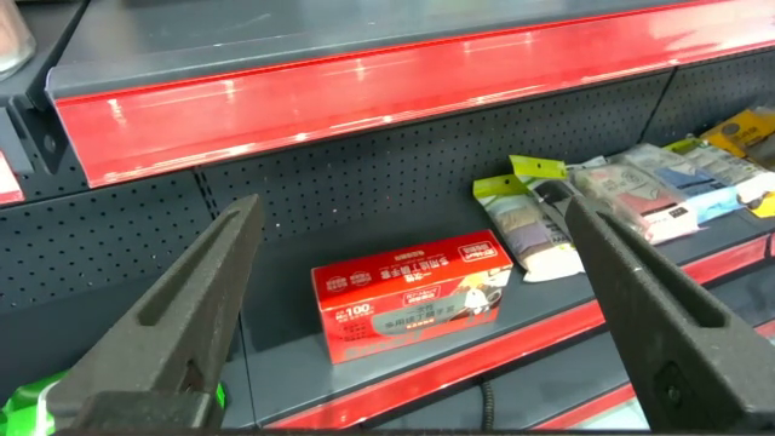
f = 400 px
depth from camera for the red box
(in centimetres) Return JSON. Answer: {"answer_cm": 46.3}
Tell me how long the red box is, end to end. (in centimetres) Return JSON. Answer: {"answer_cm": 22.9}
